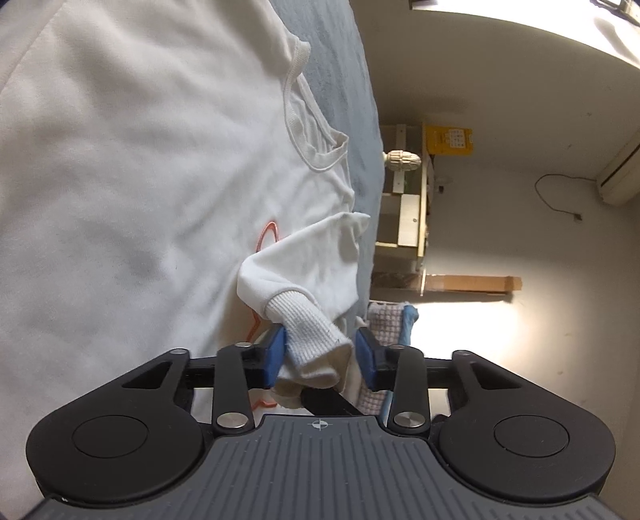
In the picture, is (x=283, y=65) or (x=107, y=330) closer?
(x=107, y=330)

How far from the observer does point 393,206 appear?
1.424 m

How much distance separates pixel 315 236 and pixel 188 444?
0.283 meters

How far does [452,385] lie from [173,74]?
6.94 inches

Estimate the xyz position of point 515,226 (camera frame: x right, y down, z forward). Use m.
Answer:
(1.245, -0.256, 1.601)

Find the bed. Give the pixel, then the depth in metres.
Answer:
(340, 80), 0.391 metres

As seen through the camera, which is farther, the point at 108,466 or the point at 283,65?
the point at 283,65

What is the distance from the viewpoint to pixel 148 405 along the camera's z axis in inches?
2.43

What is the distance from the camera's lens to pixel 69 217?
0.079m

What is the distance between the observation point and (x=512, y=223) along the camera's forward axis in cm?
160.8

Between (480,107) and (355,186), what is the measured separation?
127.3cm

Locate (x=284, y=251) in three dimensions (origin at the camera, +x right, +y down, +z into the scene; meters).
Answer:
(-0.030, -0.013, 0.255)

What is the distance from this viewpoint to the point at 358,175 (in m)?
0.560

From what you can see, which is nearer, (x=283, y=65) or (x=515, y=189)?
(x=283, y=65)

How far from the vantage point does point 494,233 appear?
162.6 centimetres

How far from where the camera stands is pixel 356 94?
1.621 feet

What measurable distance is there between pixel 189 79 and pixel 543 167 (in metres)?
2.233

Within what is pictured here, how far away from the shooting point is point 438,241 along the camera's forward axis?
5.540 feet
